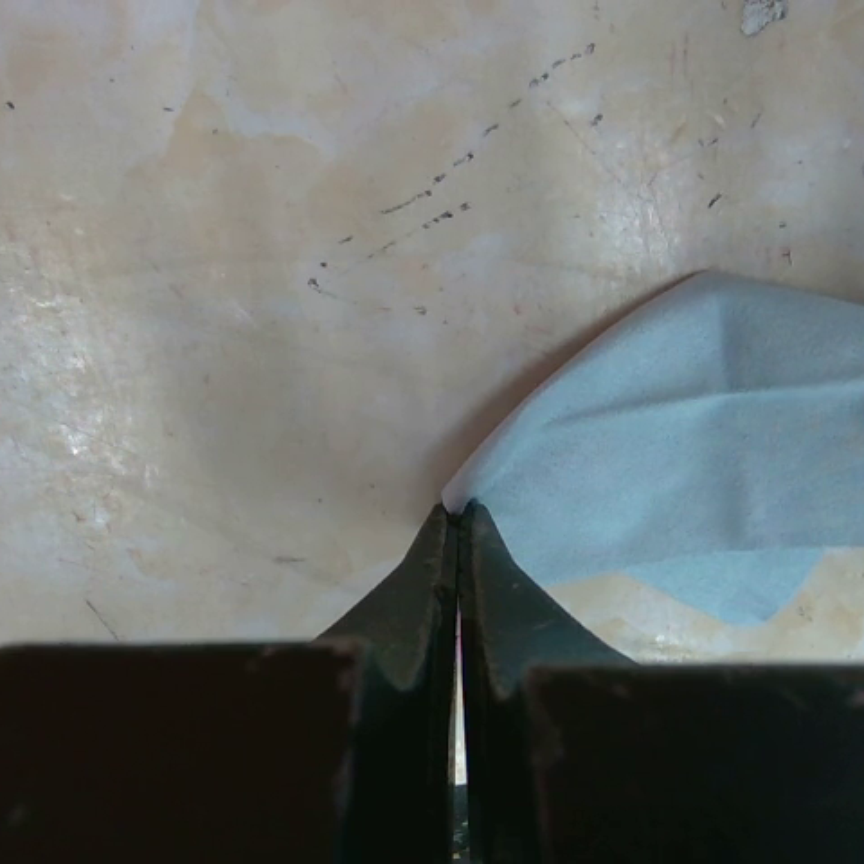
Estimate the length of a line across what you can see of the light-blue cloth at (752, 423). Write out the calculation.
Real span ≈ 7.7 cm
Opposite edges: (713, 614), (780, 288)
Span in pixels = √((780 − 713)² + (614 − 288)²) = 333 px
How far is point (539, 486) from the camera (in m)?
0.15
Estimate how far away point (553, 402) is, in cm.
14.3
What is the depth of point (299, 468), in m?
0.14
